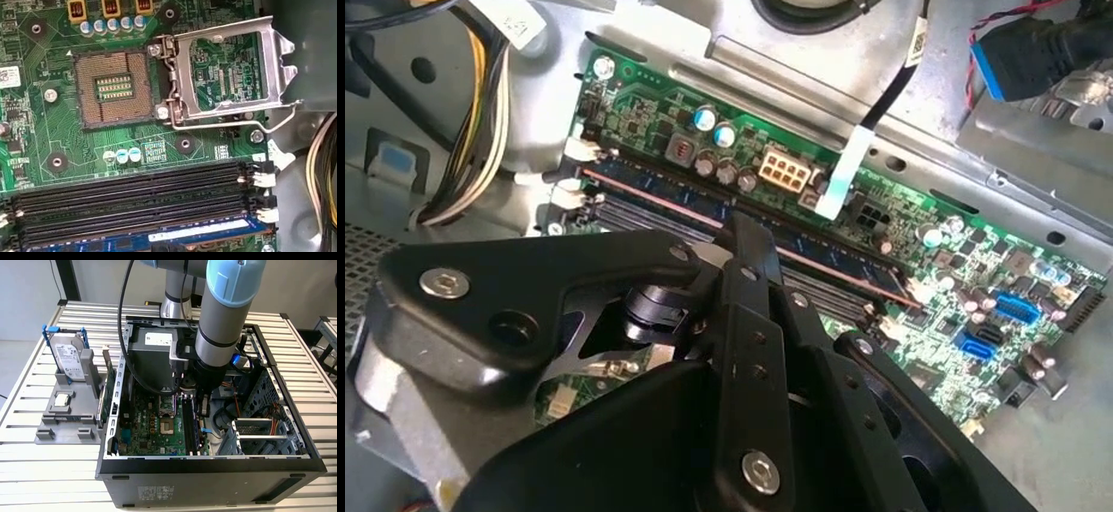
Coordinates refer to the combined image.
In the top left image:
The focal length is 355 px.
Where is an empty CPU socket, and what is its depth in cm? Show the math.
Position in the image: (113, 87)
Opposite edges: (78, 92), (149, 84)
Size in the image = √((149 − 78)² + (92 − 84)²) = 71 px
True size ≈ 4.0 cm
Depth = focal length × true size / size in the image = 355 × 4.0 / 71 = 20.0 cm
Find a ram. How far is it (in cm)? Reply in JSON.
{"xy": [135, 243], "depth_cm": 18.8}
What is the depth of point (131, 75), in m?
0.201
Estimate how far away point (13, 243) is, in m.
0.191
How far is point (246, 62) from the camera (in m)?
0.207
